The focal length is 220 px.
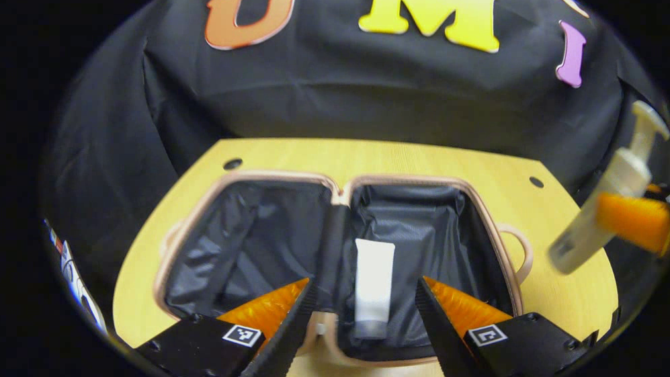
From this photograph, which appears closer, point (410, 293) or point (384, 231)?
point (410, 293)

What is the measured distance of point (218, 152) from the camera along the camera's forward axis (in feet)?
1.811

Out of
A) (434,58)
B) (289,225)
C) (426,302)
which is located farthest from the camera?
(434,58)

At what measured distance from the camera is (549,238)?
270mm

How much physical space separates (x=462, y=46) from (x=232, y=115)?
0.623 m

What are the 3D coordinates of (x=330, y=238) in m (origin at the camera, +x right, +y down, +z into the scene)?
(-0.007, 0.069, 0.251)

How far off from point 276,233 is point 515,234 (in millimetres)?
434

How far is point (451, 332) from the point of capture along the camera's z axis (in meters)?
0.063

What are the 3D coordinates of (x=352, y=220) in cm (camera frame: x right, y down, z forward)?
(2.5, 5.3, 30.6)

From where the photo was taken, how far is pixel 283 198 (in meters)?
0.330

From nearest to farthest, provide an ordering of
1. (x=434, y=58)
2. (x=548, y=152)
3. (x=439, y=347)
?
(x=439, y=347), (x=434, y=58), (x=548, y=152)

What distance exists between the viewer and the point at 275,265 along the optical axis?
9.79 inches

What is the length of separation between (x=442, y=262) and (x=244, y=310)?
27.5cm

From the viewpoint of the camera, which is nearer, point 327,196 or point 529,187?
point 327,196

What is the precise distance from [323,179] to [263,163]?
0.226m

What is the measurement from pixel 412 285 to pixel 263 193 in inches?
10.84

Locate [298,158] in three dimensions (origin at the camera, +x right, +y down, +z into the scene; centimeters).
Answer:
(-9.2, -8.4, 51.5)

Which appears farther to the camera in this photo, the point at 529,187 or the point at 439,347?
the point at 529,187

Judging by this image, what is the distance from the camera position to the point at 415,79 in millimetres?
404

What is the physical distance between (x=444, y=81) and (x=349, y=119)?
26.1cm

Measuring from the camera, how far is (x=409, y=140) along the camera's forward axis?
538 millimetres

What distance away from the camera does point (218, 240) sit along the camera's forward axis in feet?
0.897

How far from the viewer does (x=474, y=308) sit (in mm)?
79
